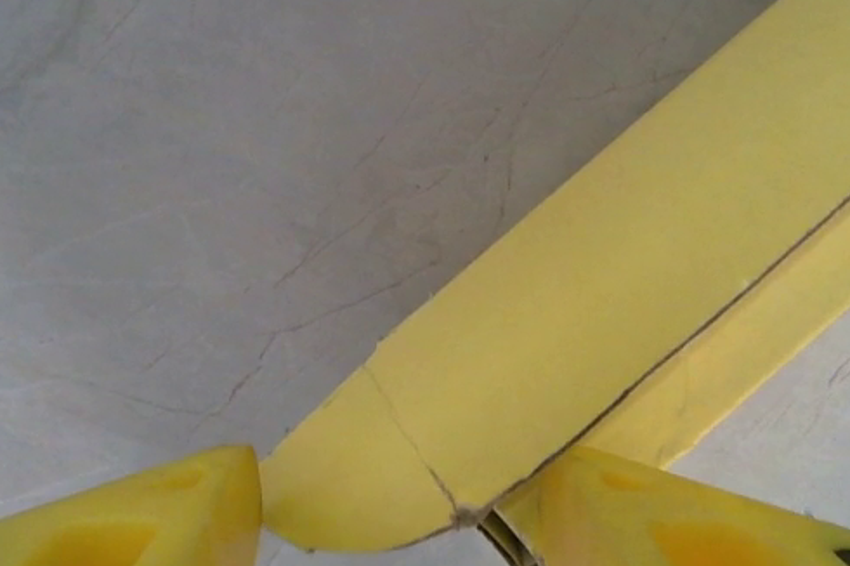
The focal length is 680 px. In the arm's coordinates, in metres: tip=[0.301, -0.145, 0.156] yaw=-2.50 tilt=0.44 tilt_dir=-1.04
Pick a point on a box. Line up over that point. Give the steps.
Box: pixel (684, 224)
Spot straight below the gripper: (402, 484)
Offset right in the picture: about 0.041 m
Offset up in the picture: about 0.034 m
Picture right, in the arm's axes = (cos(yaw), sin(yaw)) = (cos(-2.50), sin(-2.50)) = (-0.801, -0.598)
Picture up, in the arm's axes = (-sin(yaw), cos(yaw)) = (0.598, -0.801)
Move = offset right * picture right + offset up * picture up = 0.041 * (-0.801, -0.598) + 0.034 * (0.598, -0.801) = (-0.013, -0.052) m
Goal = tip + move = (0.301, -0.145) + (-0.013, -0.052) = (0.288, -0.197) m
Length of the move = sqrt((-0.013)^2 + (-0.052)^2) = 0.054 m
Lined up before the move (within 0.02 m)? 0.054 >= 0.02, so no
